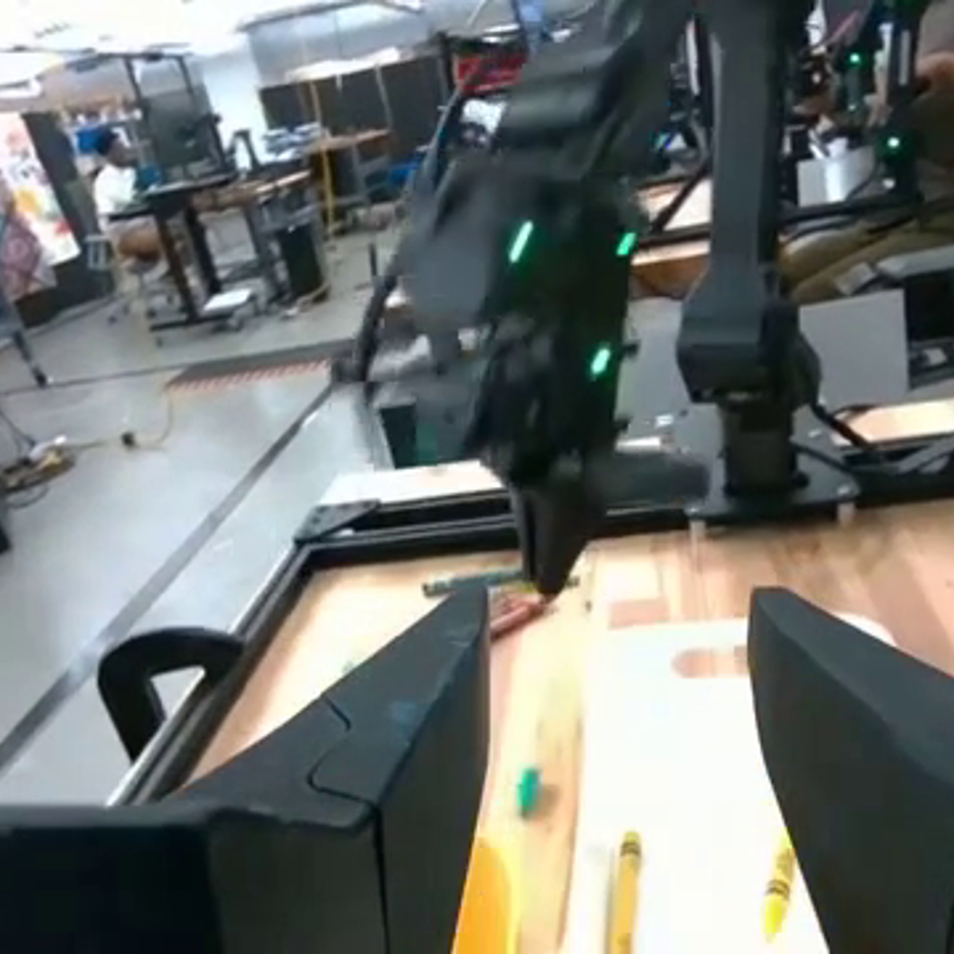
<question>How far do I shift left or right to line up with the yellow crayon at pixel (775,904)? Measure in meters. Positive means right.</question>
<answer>+0.084</answer>
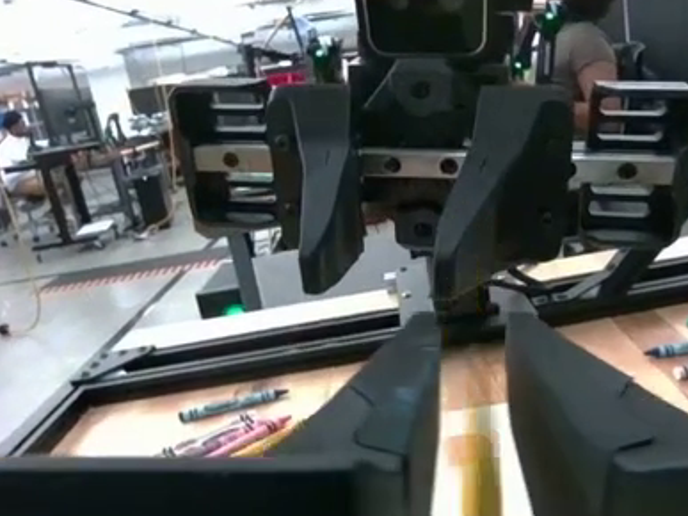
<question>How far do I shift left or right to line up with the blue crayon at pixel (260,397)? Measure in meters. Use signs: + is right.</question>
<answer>-0.153</answer>
